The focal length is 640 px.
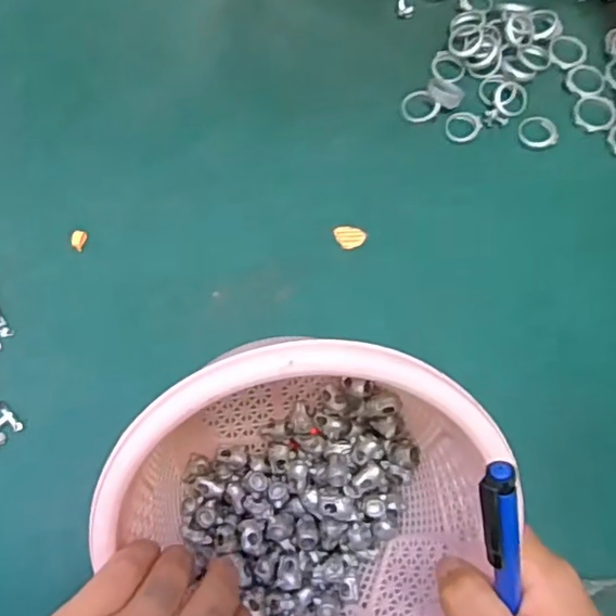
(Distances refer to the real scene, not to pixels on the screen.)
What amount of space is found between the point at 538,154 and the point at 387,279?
0.397 ft

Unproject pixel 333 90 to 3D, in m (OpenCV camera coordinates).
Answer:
(0.014, -0.134, 0.409)

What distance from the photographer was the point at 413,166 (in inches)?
15.53

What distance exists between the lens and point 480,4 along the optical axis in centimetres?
43.7

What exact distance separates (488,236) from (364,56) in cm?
13.9

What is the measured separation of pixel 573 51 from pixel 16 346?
381mm

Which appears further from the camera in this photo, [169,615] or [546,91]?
[546,91]

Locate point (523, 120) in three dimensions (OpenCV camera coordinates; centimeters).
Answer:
(12.7, -11.2, 40.9)

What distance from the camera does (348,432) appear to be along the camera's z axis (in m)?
0.299

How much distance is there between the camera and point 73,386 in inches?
13.20

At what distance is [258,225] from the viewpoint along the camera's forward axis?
376 millimetres

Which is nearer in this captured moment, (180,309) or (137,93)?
(180,309)

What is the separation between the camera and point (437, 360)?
36.1 cm

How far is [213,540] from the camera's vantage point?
28.0 centimetres

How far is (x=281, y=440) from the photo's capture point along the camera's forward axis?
0.294 metres

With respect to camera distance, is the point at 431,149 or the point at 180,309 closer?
the point at 180,309

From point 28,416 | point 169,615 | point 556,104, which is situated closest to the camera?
point 169,615

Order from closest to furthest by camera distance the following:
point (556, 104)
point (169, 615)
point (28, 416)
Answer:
point (169, 615), point (28, 416), point (556, 104)

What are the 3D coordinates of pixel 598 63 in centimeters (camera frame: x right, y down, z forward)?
(17.6, -15.0, 42.5)

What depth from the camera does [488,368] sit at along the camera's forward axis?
0.362 meters

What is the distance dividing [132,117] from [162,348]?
151 millimetres

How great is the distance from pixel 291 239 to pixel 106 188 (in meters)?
0.115
